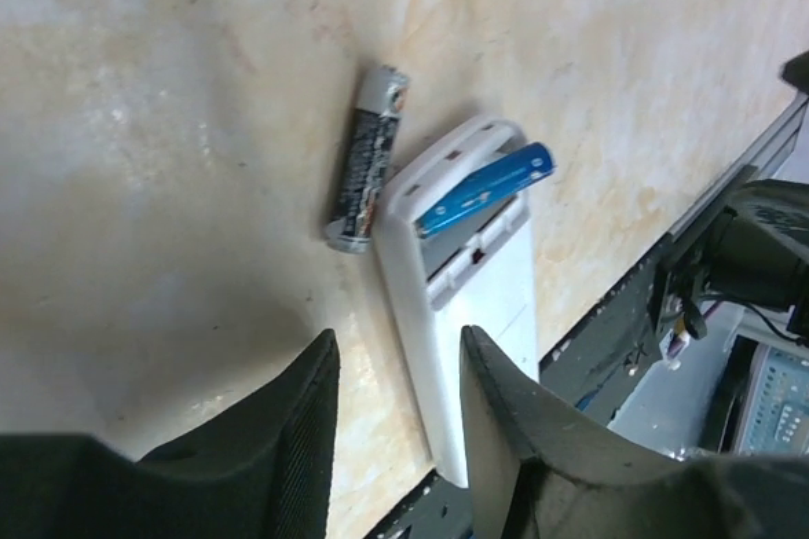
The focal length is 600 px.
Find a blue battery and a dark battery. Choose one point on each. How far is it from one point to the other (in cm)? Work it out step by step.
Blue battery: pixel (524, 167), depth ~ 15.9 cm
Dark battery: pixel (387, 84), depth ~ 13.0 cm
Offset in the image plane ~ 3.8 cm
Depth offset = 15.9 - 13.0 = 2.9 cm
Total distance = sqrt(offset in the image plane**2 + depth offset**2) = sqrt(3.8**2 + 2.9**2) = 4.8 cm
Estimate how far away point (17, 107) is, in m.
0.085
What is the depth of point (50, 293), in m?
0.097
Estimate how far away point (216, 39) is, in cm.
10.5
